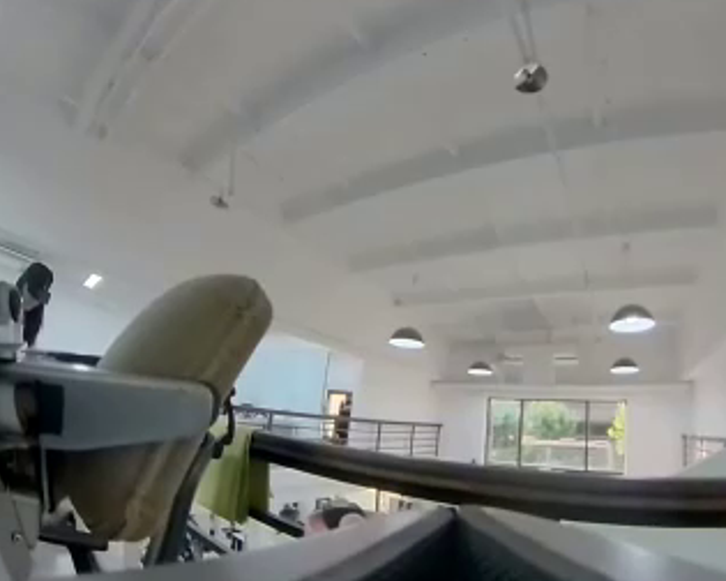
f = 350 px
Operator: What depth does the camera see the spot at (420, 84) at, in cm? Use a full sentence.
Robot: In this image, the depth of the spot at (420, 84) is roughly 281.7 centimeters.
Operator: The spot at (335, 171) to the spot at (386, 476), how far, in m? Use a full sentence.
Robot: The spot at (386, 476) lies at a distance from the spot at (335, 171) of about 3.965 meters.
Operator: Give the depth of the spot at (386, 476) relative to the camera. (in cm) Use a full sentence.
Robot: Seen from the camera, the spot at (386, 476) lies at a depth of 64.8 centimeters.
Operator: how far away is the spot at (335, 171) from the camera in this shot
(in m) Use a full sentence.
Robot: Relative to the camera, the spot at (335, 171) sits at a depth of 4.171 meters.
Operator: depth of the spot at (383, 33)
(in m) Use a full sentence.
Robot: From the lens, the spot at (383, 33) is about 2.410 meters away.
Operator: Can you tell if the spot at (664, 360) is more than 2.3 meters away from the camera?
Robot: Yes
